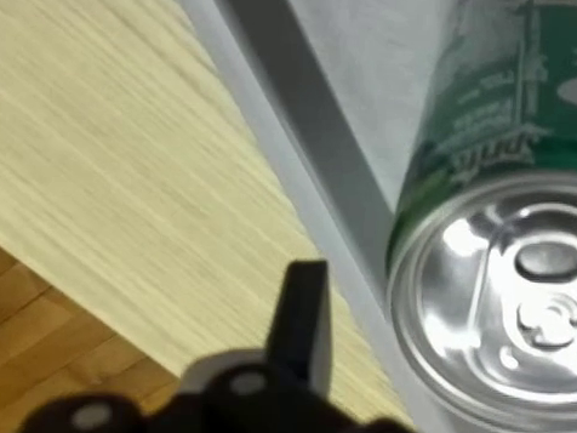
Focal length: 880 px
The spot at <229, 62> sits 229 millimeters from the camera.
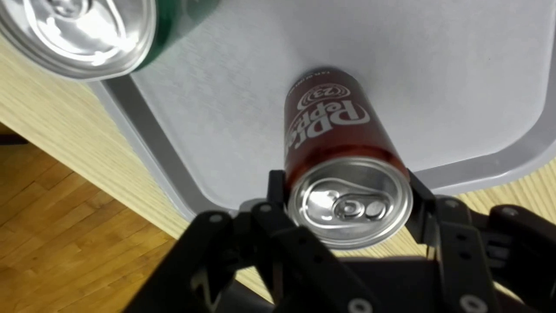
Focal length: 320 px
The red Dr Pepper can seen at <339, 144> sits 135 millimeters from the camera.
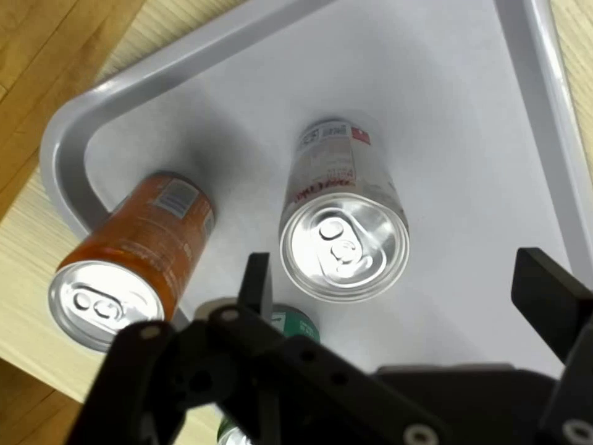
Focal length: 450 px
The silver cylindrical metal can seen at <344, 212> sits 181 millimeters from the camera.
